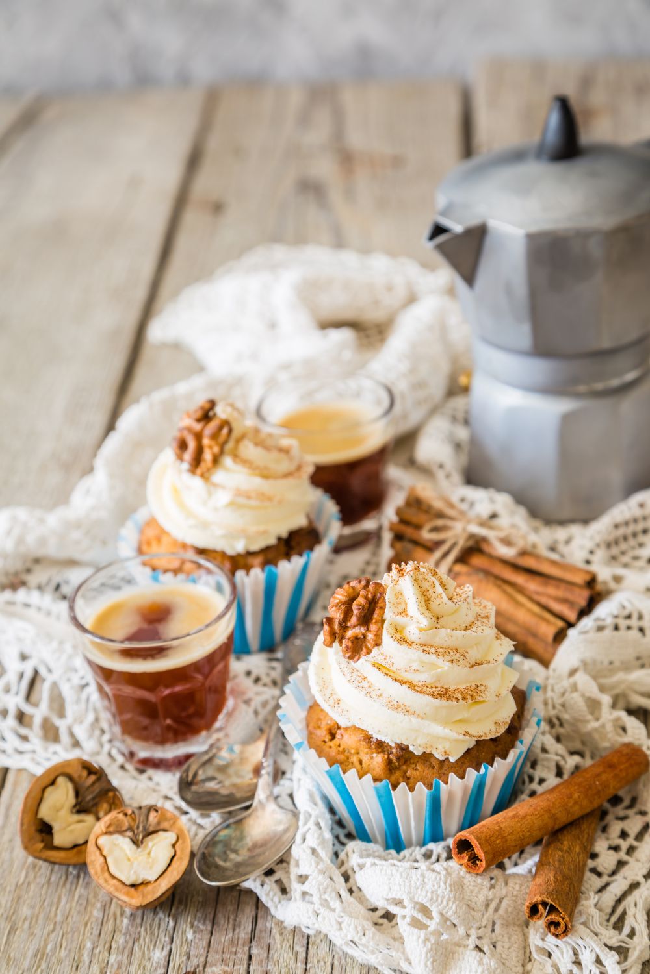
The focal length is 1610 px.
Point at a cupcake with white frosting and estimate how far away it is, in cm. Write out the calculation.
Pixel: (411, 708)
Endpoints: (398, 566), (425, 843)
Span in pixels = √((425 - 398)² + (843 - 566)²) = 278 px
Physical span ≈ 7.9 cm
Depth = focal length · physical span / span in pixels = 1610 · 7.9 / 278 = 45.8 cm
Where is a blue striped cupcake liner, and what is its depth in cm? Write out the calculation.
Pixel: (402, 804)
Endpoints: (309, 771), (513, 788)
Span in pixels = √((513 - 309)² + (788 - 771)²) = 205 px
Physical span ≈ 5.9 cm
Depth = focal length · physical span / span in pixels = 1610 · 5.9 / 205 = 46.3 cm
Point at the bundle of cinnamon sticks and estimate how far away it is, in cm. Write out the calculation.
Pixel: (503, 580)
Endpoints: (396, 514), (575, 621)
Span in pixels = √((575 - 396)² + (621 - 514)²) = 209 px
Physical span ≈ 7.1 cm
Depth = focal length · physical span / span in pixels = 1610 · 7.1 / 209 = 54.7 cm
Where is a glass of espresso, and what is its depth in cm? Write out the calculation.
Pixel: (158, 654)
Endpoints: (144, 555), (173, 765)
Span in pixels = √((173 - 144)² + (765 - 555)²) = 212 px
Physical span ≈ 6.7 cm
Depth = focal length · physical span / span in pixels = 1610 · 6.7 / 212 = 50.9 cm
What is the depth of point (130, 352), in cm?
72.5
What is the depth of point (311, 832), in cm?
46.1
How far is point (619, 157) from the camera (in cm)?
54.4
